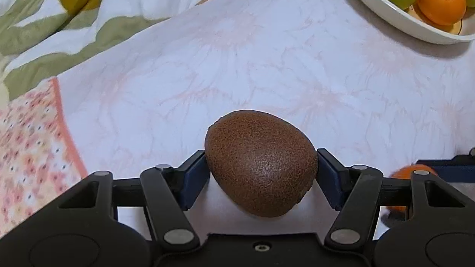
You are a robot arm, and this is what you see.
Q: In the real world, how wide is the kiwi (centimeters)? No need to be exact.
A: 6 centimetres
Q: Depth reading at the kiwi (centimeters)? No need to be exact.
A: 13 centimetres
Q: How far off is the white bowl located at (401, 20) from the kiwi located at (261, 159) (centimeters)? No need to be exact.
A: 18 centimetres
